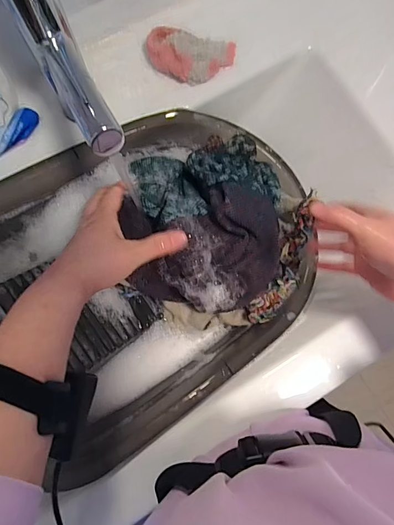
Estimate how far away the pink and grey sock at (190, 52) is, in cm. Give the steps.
Endpoints: (144, 43), (232, 65)
Actual span ≈ 11.4 cm
Span in pixels = √((232 - 144)² + (65 - 43)²) = 91 px
Focal length ≈ 370 px
Depth = focal length × actual span / span in pixels = 370 × 11.4 / 91 = 46.4 cm
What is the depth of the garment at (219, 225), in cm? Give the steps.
Endpoints: (235, 134), (236, 327)
Actual span ≈ 23.5 cm
Span in pixels = √((236 - 235)² + (327 - 134)²) = 193 px
Depth = focal length × actual span / span in pixels = 370 × 23.5 / 193 = 45.1 cm
